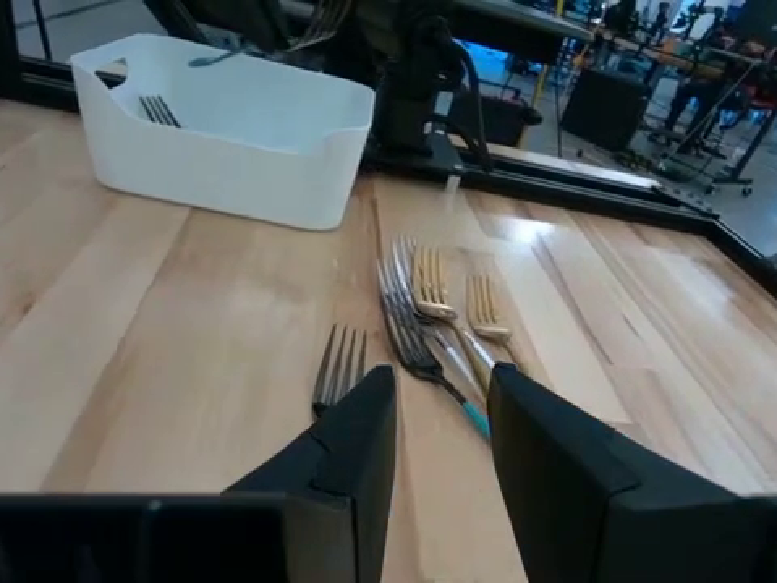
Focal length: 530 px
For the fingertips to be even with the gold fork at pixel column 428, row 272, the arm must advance 0.24m.
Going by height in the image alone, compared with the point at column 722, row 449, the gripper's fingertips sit higher.
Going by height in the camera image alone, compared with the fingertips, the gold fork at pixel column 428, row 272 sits higher.
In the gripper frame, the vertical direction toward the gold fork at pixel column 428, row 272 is down.
